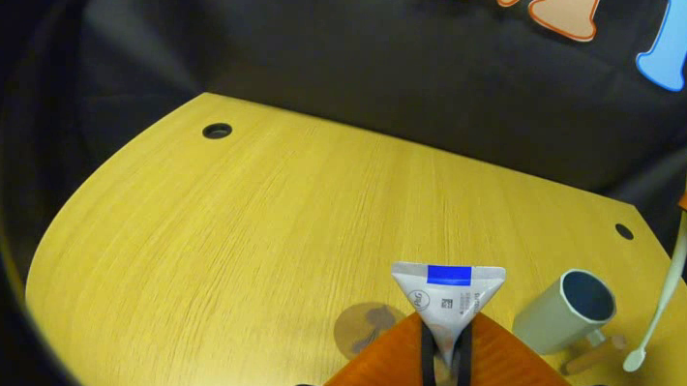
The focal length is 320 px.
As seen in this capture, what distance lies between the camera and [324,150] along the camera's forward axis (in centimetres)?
50.2

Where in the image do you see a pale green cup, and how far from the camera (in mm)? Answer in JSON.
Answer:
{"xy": [560, 311], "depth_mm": 204}

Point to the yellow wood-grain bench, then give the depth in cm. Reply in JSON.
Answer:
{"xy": [222, 250], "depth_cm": 31.7}

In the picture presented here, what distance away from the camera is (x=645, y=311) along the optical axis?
27.2cm

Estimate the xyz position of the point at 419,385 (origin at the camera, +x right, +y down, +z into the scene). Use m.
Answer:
(0.018, 0.069, 0.079)

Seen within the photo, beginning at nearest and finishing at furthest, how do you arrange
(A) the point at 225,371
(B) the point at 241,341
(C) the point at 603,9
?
(A) the point at 225,371
(B) the point at 241,341
(C) the point at 603,9

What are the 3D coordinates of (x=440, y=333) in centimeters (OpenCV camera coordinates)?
(3.5, 6.5, 10.9)

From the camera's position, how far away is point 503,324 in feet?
0.912

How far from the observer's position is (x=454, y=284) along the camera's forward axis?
0.391ft

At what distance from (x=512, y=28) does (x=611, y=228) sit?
485mm

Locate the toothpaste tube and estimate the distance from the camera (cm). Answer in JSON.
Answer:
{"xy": [446, 295], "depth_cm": 11.7}

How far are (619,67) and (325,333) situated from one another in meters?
0.652

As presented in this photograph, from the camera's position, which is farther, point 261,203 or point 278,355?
point 261,203

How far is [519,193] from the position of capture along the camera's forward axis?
493 mm

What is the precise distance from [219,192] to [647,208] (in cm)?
92.2

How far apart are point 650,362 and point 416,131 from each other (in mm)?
591

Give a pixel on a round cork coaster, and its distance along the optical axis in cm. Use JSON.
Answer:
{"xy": [365, 324], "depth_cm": 27.2}

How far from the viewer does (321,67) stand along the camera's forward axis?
496mm

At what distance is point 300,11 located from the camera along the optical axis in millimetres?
431

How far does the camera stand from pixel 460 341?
10.4 cm

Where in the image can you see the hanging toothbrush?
(680, 250)

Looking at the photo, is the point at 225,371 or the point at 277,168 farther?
the point at 277,168
